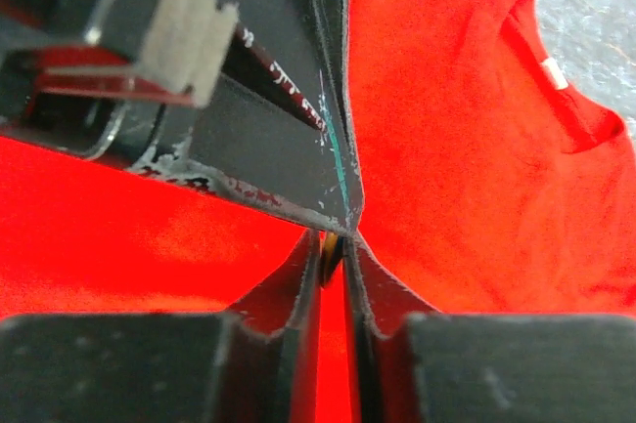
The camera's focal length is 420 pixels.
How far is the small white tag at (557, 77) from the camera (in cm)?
34.4
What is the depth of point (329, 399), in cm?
23.0
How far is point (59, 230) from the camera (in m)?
0.193
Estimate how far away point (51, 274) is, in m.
0.187
